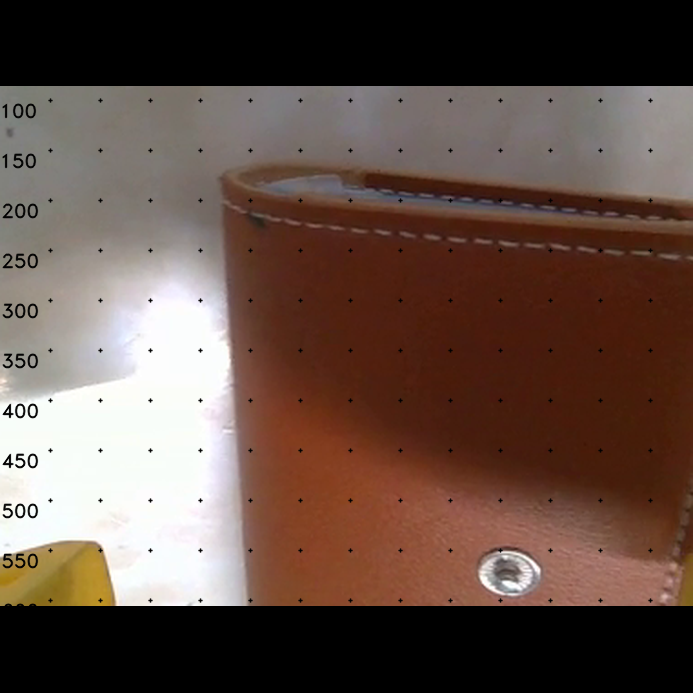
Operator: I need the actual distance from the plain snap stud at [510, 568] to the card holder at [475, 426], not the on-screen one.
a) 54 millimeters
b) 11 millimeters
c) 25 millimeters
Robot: c)
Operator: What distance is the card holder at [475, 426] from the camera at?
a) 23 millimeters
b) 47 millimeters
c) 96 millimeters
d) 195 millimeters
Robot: c)
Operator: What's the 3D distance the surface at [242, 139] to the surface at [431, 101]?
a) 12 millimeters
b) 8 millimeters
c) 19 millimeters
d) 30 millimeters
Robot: d)
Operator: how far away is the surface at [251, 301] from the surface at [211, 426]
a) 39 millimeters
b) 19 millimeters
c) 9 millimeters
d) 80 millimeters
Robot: a)
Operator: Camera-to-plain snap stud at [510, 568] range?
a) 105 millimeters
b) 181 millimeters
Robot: a)
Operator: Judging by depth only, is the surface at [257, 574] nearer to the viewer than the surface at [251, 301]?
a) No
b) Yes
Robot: a)
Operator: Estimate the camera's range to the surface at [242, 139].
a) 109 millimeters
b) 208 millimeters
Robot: a)
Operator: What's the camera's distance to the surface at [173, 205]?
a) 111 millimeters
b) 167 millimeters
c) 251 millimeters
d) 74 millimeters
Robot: a)
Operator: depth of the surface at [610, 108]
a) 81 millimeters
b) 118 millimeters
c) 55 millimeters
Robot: b)
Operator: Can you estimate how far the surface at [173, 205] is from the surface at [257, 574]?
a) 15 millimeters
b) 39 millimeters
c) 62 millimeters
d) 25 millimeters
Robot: c)
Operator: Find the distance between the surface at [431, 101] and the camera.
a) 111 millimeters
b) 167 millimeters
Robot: a)
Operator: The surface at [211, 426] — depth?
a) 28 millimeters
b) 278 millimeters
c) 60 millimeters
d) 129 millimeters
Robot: d)
